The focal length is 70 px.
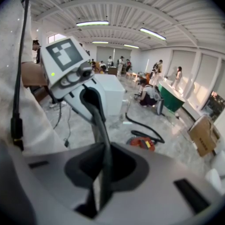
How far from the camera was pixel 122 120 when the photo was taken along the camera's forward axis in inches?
53.59

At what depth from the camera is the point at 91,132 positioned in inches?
41.92

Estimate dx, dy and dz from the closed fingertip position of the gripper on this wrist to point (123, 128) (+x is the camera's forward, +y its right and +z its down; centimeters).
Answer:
(110.8, 20.9, 25.9)

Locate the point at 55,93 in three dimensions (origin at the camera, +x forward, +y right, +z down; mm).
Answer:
(94, -105, -35)

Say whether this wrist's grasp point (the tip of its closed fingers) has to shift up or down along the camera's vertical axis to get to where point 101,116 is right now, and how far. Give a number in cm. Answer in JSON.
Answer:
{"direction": "up", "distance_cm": 4.1}

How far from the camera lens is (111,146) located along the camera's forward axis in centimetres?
10.6

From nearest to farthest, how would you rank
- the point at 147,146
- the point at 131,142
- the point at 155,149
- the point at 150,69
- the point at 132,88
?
the point at 147,146, the point at 131,142, the point at 155,149, the point at 132,88, the point at 150,69

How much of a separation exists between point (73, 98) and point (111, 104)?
45.57 inches

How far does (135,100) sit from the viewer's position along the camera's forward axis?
2108 mm

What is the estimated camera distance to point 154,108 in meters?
1.888

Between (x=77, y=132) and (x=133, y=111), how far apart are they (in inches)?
53.17

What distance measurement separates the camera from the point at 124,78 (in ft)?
14.742

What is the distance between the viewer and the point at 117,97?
3.904 ft

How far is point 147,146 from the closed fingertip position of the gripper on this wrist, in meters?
0.585

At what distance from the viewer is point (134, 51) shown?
5.071 m

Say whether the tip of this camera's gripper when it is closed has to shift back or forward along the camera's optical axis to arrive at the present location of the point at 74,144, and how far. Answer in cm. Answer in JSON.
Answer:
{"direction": "forward", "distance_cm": 76.7}

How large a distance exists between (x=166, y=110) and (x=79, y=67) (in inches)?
102.77

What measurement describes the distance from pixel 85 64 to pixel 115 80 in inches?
65.34

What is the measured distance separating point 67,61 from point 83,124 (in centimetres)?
122.5

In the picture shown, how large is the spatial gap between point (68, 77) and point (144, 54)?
23.546ft

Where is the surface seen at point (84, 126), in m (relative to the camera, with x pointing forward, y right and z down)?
(1.138, -0.519, 0.258)

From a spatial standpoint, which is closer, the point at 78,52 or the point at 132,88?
the point at 78,52

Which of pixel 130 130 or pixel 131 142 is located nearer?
pixel 131 142

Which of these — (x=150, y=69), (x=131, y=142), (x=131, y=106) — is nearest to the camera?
(x=131, y=142)

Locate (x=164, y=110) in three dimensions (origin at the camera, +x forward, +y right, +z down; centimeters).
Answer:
(189.2, 172.7, -7.0)

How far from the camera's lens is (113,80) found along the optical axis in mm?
1558
